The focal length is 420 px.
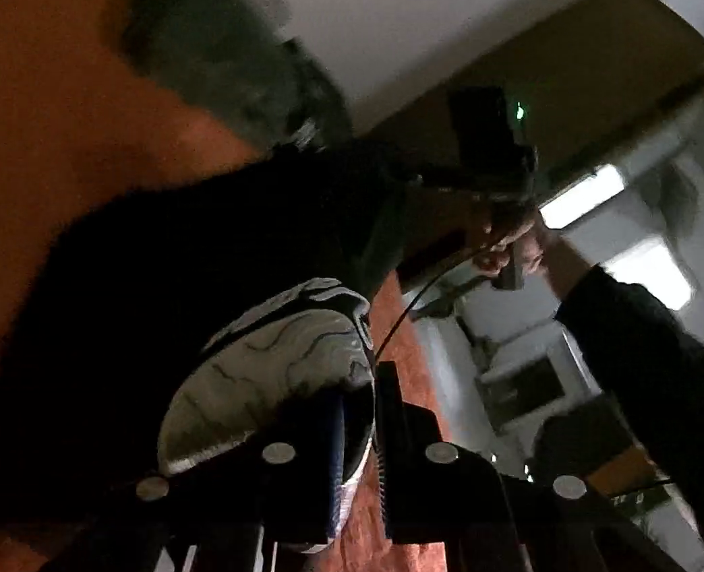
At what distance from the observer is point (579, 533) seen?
0.06 meters

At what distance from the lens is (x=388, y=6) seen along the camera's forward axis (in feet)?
3.53

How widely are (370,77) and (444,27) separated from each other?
1.054 ft

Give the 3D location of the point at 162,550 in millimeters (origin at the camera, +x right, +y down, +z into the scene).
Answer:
(-36, 51, 62)

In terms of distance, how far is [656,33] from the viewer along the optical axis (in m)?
0.98

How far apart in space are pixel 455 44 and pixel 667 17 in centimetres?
87.7

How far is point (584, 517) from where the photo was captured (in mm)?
67

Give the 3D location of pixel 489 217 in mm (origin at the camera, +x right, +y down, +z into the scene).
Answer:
(141, -70, 407)

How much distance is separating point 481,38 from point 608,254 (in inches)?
79.34

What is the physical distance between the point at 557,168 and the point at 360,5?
80.5 centimetres

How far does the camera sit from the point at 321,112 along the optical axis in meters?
0.65

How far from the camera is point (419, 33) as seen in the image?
1.20 meters

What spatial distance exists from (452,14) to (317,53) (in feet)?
1.58

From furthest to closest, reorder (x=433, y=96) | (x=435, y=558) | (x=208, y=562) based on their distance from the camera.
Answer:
(x=433, y=96) → (x=435, y=558) → (x=208, y=562)

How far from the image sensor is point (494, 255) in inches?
16.45

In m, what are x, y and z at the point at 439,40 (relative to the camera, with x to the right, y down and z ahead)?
(0.304, -0.854, 1.250)

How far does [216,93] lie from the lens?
0.50 meters

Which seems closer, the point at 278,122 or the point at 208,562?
the point at 208,562

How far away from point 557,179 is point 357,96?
0.77 meters

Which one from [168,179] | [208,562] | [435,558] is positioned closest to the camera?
[208,562]

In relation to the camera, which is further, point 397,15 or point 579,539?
point 397,15

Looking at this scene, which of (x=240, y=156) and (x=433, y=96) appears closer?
(x=240, y=156)

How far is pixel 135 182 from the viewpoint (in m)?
0.34
